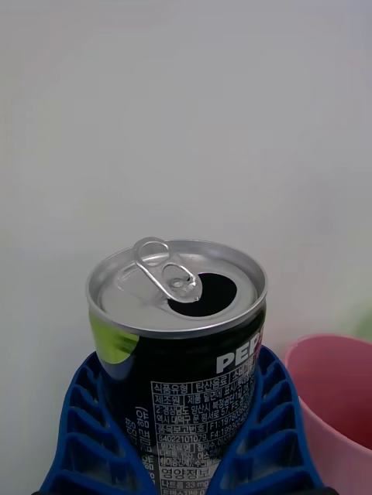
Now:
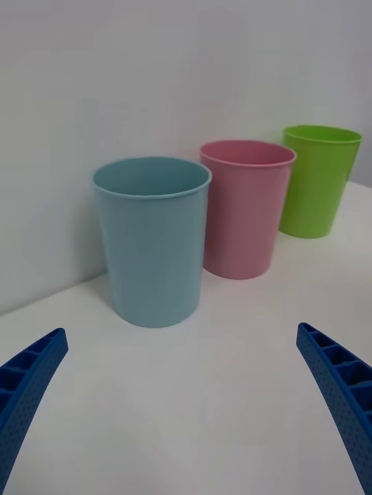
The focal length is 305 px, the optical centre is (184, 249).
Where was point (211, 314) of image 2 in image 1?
out of view
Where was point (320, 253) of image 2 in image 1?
out of view
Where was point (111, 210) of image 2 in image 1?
out of view
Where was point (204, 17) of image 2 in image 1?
[310, 172]
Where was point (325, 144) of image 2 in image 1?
out of view
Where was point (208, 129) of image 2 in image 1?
[293, 313]
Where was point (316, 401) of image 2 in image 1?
out of view
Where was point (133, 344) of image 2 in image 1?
out of view
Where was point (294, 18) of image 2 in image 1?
out of view
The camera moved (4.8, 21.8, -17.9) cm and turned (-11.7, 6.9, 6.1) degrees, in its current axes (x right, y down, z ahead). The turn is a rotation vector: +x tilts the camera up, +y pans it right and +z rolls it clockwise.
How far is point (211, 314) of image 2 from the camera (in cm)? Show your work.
Same point in image 1: out of view, so can't triangulate
Estimated depth ≈ 50.8 cm
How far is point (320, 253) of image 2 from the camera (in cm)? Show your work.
Same point in image 1: out of view, so can't triangulate
Estimated depth ≈ 66.5 cm
